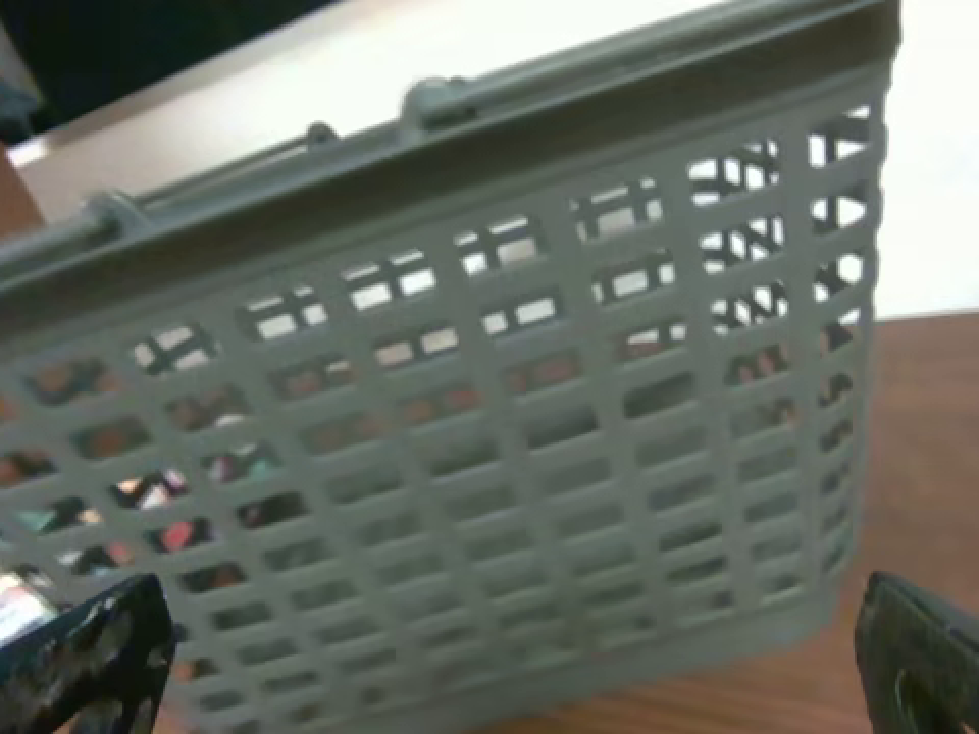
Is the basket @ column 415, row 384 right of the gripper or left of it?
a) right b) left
b
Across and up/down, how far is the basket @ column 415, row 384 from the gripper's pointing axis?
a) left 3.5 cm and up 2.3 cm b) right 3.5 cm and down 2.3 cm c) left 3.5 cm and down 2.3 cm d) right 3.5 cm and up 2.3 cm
c
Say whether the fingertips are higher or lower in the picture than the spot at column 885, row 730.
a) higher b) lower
a
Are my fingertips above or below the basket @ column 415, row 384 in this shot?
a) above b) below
b
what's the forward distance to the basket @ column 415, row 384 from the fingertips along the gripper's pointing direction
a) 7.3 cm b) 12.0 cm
b
